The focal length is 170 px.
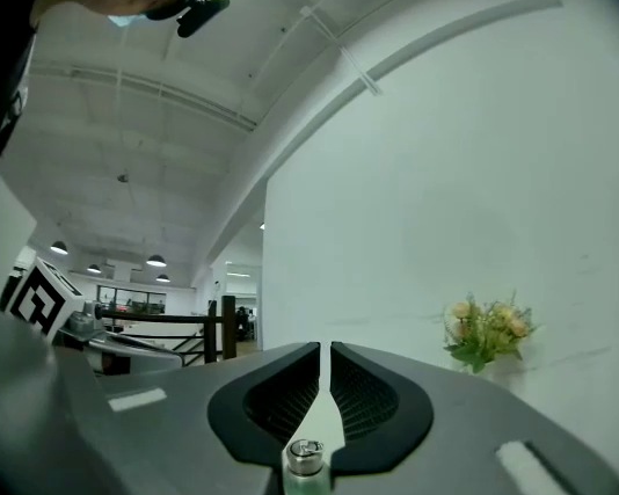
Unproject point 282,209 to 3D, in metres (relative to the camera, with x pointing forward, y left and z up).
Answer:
(1.078, 0.170, 0.238)

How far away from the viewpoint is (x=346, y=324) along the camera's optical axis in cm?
56.8

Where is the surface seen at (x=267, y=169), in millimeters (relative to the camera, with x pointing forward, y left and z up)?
(1292, 330, 599)

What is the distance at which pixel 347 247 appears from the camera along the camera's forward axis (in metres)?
0.626

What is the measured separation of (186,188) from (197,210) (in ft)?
2.688

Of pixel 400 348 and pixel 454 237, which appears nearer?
pixel 454 237

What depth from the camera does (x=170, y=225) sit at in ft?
13.997

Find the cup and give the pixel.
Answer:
(306, 477)

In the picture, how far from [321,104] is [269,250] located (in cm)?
93.9

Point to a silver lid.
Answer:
(305,453)

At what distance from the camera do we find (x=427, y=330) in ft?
1.179

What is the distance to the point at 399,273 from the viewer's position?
45.6 cm

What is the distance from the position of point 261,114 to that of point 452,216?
92.32 inches

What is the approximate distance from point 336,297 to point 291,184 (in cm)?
74.1

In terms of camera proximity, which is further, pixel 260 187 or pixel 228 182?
pixel 228 182

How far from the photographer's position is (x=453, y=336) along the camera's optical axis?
24.0 centimetres

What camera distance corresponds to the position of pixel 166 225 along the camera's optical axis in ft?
13.825

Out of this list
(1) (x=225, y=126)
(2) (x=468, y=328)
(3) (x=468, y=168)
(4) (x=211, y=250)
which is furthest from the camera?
(4) (x=211, y=250)

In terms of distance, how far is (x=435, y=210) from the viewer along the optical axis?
0.402m
